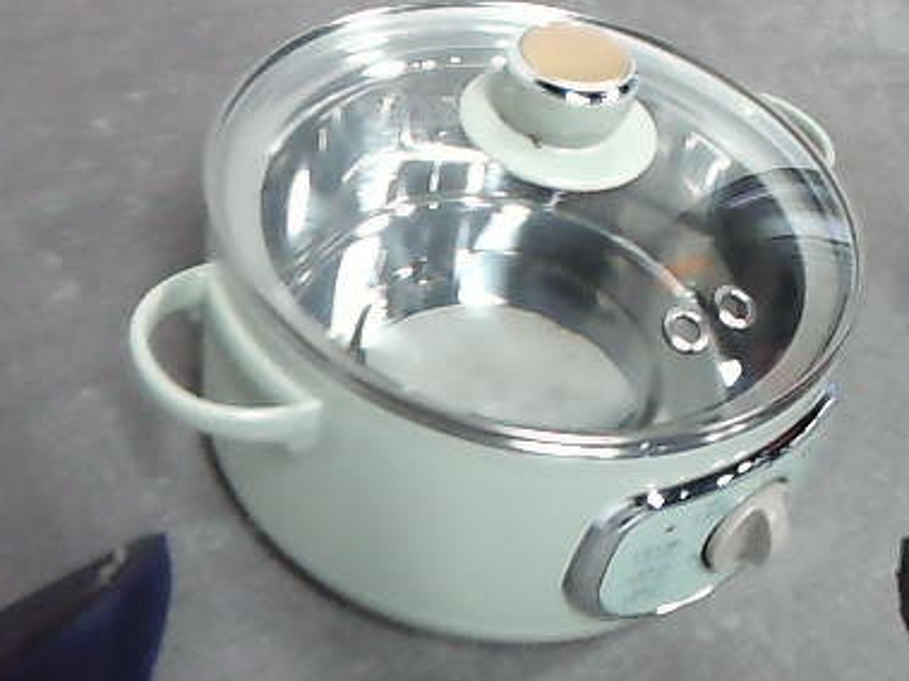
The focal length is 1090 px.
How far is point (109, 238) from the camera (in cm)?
53.8
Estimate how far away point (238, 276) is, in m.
0.349
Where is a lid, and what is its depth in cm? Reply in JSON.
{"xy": [536, 228], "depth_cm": 48.8}
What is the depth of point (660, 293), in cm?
48.4
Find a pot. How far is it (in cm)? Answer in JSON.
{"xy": [526, 288], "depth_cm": 51.2}
